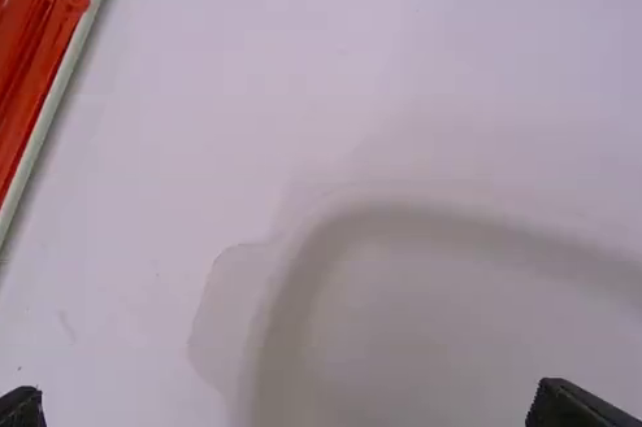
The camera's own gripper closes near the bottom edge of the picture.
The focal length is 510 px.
Question: Report the distance the shallow white plastic dish seen at column 377, row 345 lies ahead of the fingertips along the gripper's heading.
Answer: 11.7 cm

Question: Is the shallow white plastic dish seen at column 377, row 345 further left than the gripper is?
Answer: no

